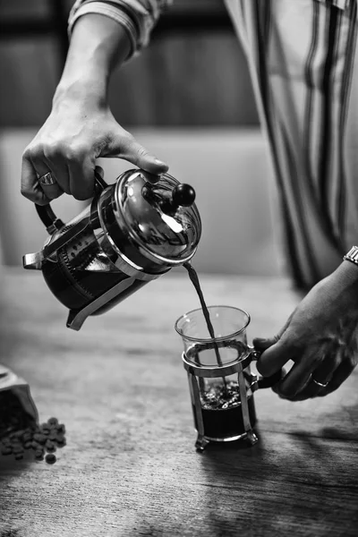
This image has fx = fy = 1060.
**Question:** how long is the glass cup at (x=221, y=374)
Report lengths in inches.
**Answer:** 5.1 inches

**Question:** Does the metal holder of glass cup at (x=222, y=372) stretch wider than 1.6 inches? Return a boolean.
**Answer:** true

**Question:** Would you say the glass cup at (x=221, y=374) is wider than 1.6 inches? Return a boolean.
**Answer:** true

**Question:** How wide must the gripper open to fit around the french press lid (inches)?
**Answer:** 3.7 inches

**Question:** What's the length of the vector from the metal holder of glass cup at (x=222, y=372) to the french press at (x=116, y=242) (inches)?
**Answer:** 6.3 inches

